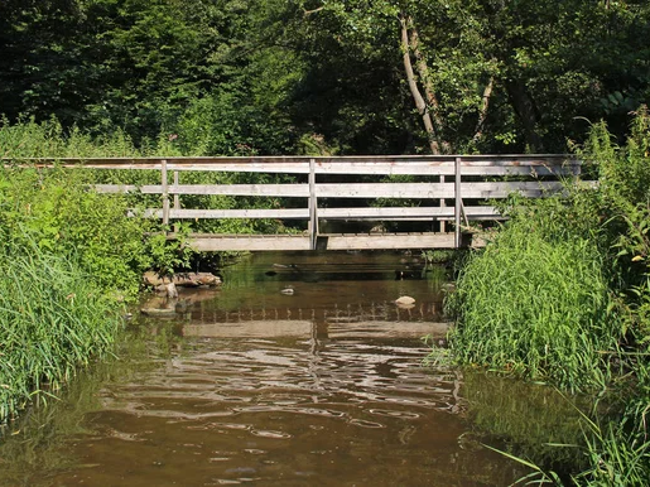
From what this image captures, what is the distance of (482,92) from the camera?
1745cm

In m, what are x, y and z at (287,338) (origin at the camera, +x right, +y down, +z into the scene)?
(-0.45, 1.13, 9.31)

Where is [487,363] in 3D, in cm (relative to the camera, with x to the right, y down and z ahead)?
(154, 114, 749)

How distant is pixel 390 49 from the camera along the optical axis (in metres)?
17.1

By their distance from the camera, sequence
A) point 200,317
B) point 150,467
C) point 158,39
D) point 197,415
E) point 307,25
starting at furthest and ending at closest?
point 158,39 → point 307,25 → point 200,317 → point 197,415 → point 150,467

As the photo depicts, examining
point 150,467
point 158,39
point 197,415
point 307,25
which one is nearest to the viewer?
point 150,467

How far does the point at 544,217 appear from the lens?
9177 millimetres

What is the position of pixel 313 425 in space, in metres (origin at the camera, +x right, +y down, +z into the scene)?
(-0.09, 1.41, 6.09)

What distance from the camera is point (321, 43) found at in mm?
19392

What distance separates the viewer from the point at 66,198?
9480 millimetres

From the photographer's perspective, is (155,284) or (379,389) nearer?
(379,389)

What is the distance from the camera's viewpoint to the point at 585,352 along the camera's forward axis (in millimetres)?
6682

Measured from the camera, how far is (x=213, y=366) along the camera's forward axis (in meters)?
7.83

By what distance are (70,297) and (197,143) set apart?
529 inches

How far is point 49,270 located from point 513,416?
410 cm

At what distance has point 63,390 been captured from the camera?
22.3ft

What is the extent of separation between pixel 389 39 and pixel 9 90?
36.7ft

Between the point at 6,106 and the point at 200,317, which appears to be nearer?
the point at 200,317

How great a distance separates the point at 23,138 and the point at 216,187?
4.00 metres

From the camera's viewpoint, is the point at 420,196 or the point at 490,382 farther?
the point at 420,196

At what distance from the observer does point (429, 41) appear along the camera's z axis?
17.3 metres

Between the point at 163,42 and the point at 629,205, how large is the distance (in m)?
24.0

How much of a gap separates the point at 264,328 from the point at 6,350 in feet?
14.2
